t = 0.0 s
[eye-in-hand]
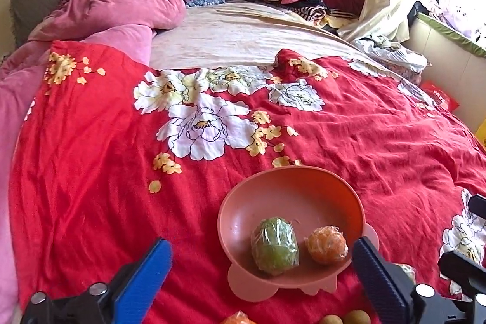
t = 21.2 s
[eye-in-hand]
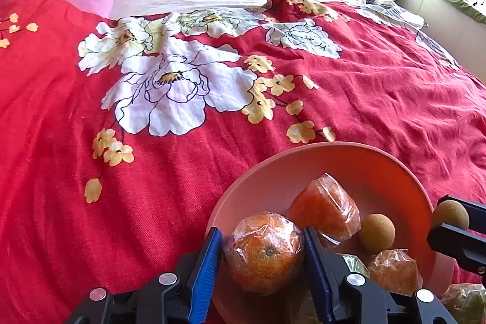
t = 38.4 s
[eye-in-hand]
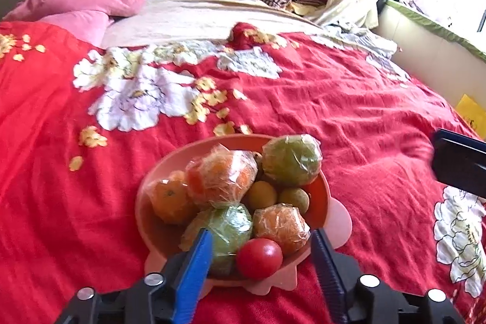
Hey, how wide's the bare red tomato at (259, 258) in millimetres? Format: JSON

{"estimate_mm": 30}

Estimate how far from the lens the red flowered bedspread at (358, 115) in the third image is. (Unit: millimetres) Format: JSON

{"estimate_mm": 298}

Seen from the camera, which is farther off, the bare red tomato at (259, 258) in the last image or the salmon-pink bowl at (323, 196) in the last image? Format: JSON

{"estimate": "salmon-pink bowl"}

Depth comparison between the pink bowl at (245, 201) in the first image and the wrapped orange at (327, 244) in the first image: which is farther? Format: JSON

{"estimate": "pink bowl"}

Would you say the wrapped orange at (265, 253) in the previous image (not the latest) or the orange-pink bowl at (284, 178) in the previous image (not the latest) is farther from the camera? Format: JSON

{"estimate": "orange-pink bowl"}

